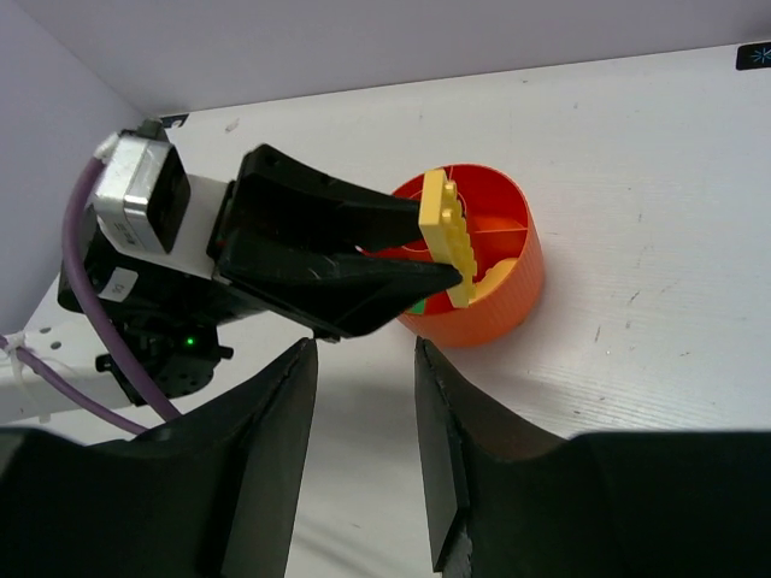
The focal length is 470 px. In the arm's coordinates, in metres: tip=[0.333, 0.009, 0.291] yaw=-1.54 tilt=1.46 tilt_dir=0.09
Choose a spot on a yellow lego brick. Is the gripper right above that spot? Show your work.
Yellow lego brick: at (442, 223)
Spot straight below the gripper: (528, 492)
Offset right in the image ≈ 0.015 m (measured in the arm's xy plane; from this camera angle, the point appears left of the landing spot)
Offset up in the image ≈ 0.081 m
Image right, in the arm's axes = (cos(yaw), sin(yaw)) = (cos(-1.54), sin(-1.54)) = (0.031, -1.000)
Image up, in the arm's axes = (-sin(yaw), cos(yaw)) = (1.000, 0.031)
Move = offset right × image right + offset up × image up = 0.015 × (0.031, -1.000) + 0.081 × (1.000, 0.031) = (0.081, -0.012) m
Target = tip + move = (0.333, 0.009) + (0.081, -0.012) = (0.414, -0.003) m
Distance to move = √(0.081² + (-0.012)²) = 0.082 m
Lined up (within 0.02 m)? 0.082 ≥ 0.02, so no
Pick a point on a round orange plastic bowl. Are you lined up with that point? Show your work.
Round orange plastic bowl: at (499, 219)
Spot straight below the gripper: (528, 492)
Offset right in the image ≈ 0.014 m (measured in the arm's xy plane; from this camera angle, the point appears left of the landing spot)
Offset up in the image ≈ 0.240 m
Image right, in the arm's axes = (cos(yaw), sin(yaw)) = (cos(-1.54), sin(-1.54)) = (0.031, -1.000)
Image up, in the arm's axes = (-sin(yaw), cos(yaw)) = (1.000, 0.031)
Move = offset right × image right + offset up × image up = 0.014 × (0.031, -1.000) + 0.240 × (1.000, 0.031) = (0.240, -0.007) m
Target = tip + move = (0.333, 0.009) + (0.240, -0.007) = (0.573, 0.002) m
Distance to move = √(0.240² + (-0.007)²) = 0.240 m
Lined up (within 0.02 m)? 0.240 ≥ 0.02, so no
